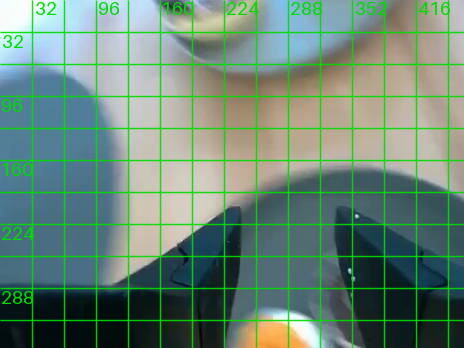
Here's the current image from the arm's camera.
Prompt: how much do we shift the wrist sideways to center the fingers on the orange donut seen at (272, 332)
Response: Left 0.4 cm

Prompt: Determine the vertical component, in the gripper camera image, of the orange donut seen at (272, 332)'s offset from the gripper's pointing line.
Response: Down 8.3 cm

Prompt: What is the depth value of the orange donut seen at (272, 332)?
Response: 17.0 cm

